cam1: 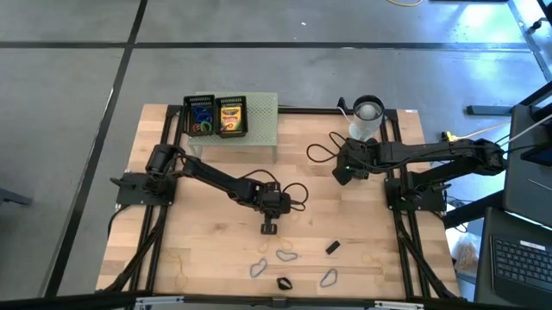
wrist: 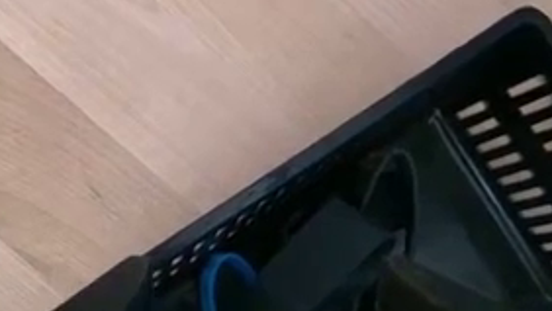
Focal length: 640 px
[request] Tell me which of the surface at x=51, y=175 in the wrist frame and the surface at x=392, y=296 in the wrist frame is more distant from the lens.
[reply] surface at x=51, y=175 in the wrist frame
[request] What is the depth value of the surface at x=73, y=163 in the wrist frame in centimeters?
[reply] 20.3
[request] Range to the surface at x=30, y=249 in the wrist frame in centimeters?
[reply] 19.5
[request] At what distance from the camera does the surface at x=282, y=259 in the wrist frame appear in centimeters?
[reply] 18.2
